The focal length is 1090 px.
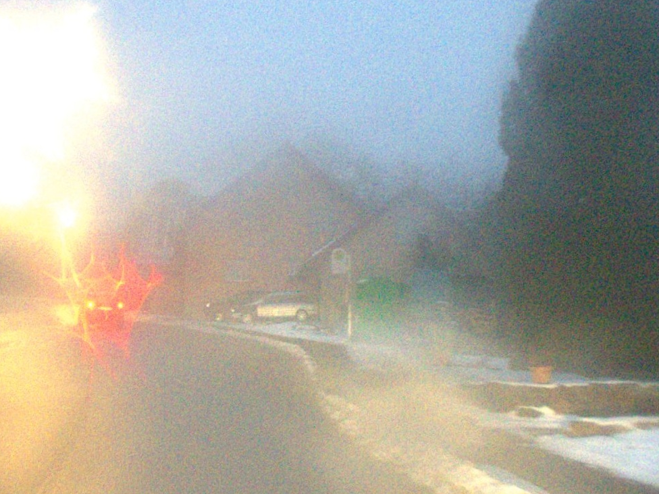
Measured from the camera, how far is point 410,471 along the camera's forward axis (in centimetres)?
1022

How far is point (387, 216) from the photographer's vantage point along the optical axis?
54020 mm

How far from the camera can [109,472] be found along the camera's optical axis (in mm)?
9609

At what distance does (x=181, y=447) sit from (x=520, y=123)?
1405cm

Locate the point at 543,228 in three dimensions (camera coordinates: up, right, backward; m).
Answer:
(0.35, 4.34, -22.58)

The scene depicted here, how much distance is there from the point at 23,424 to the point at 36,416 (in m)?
1.09

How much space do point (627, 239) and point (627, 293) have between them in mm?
1171

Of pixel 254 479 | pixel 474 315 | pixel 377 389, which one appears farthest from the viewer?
pixel 474 315

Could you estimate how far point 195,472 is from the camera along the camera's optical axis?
9667mm

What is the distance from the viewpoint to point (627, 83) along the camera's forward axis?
868 inches

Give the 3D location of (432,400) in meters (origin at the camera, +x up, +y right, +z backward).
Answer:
(-2.24, 1.57, -16.76)

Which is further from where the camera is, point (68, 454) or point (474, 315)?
point (474, 315)

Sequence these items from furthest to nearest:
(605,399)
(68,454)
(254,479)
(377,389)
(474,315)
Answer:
(474,315)
(377,389)
(605,399)
(68,454)
(254,479)

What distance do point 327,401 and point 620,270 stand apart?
28.7 ft

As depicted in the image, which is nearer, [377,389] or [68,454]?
[68,454]

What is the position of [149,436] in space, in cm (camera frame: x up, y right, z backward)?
(-203, -201, -1201)

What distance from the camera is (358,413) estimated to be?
551 inches

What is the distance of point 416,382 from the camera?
764 inches

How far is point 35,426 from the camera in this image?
12964mm

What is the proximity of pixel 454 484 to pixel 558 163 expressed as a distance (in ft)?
47.9

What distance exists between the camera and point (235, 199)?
59.5 meters

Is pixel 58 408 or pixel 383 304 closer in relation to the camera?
pixel 58 408

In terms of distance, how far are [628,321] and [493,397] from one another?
8.35 metres
